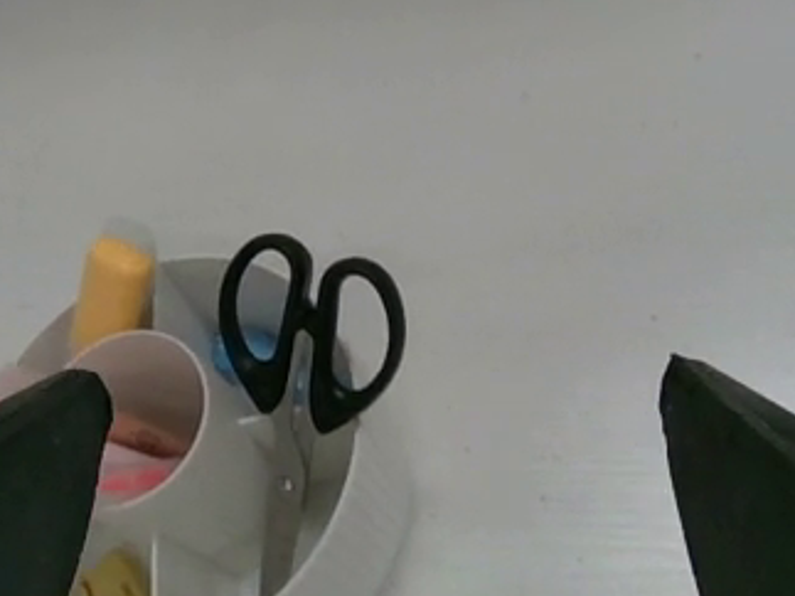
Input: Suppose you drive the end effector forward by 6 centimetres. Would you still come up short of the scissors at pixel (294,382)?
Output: Yes.
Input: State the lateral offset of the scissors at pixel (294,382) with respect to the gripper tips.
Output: 1.3 inches to the left.
